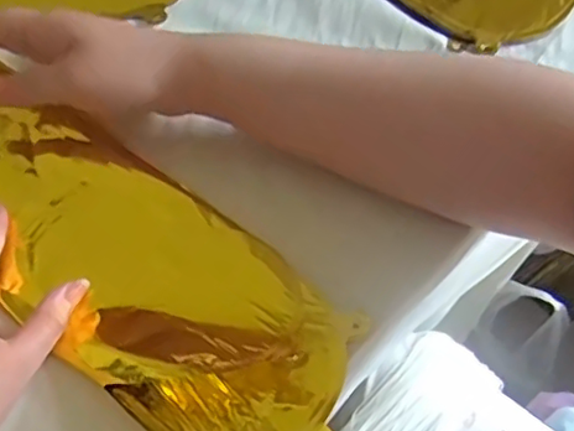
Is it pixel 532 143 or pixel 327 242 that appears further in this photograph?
pixel 327 242

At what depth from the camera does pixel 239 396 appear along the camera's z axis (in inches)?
14.31

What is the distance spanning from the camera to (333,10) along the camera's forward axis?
0.52 metres

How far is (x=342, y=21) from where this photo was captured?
0.52 meters

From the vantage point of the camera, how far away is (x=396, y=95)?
15.19 inches

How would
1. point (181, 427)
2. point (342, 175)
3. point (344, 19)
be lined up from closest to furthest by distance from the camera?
point (181, 427)
point (342, 175)
point (344, 19)

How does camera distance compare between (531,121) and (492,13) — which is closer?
(531,121)

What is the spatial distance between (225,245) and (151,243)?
1.72 inches

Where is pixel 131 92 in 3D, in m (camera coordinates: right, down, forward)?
(-0.088, -0.070, 0.399)

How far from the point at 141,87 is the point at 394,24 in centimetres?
20.2

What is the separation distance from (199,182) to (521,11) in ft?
0.82

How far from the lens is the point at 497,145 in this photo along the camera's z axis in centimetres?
38.2

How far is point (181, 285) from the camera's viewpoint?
39.2 cm

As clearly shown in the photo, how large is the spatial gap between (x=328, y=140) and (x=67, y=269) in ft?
0.55

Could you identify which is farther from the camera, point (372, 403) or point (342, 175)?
point (372, 403)

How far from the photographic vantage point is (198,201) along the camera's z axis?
0.42 m

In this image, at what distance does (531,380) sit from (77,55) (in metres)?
0.76

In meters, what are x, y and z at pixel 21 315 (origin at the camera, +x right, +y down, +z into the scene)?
(-0.150, 0.056, 0.383)

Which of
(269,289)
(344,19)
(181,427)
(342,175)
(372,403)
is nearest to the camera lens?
(181,427)

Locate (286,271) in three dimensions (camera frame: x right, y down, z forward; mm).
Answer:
(-1, 32, 396)

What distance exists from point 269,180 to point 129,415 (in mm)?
171

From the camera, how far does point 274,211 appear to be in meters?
0.45

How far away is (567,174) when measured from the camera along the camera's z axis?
1.234 feet
